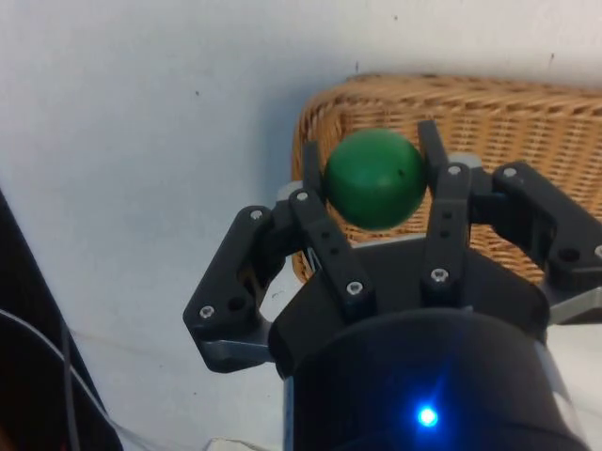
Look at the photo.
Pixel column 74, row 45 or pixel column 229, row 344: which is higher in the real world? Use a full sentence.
The one that's higher is pixel column 229, row 344.

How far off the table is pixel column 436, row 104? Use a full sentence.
Measured up from the table, pixel column 436, row 104 is at 0.066 m.

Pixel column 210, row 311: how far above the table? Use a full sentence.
Relative to the table, the height of pixel column 210, row 311 is 0.265 m.

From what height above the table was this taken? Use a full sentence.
The camera is 0.360 m above the table.

